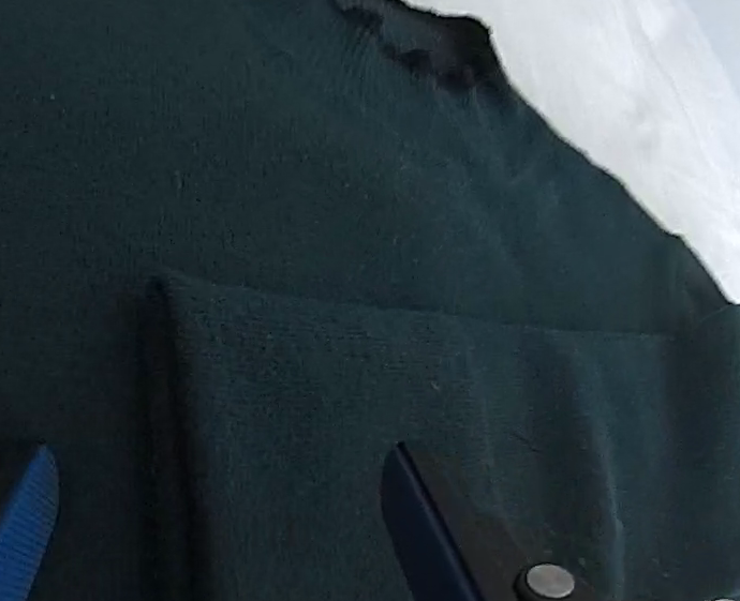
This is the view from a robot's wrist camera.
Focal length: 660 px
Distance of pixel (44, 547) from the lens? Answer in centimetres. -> 9.7
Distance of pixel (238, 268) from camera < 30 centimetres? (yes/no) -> Yes
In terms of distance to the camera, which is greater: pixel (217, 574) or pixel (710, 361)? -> pixel (710, 361)
